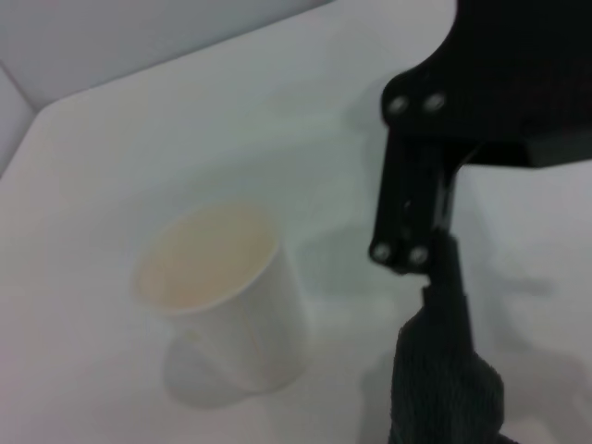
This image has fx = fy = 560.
[INFO] width of the cup at (215, 275): 6.1 cm
[INFO] physical length of the cup at (215, 275): 9.7 cm
[INFO] estimated depth of the cup at (215, 275): 28.4 cm
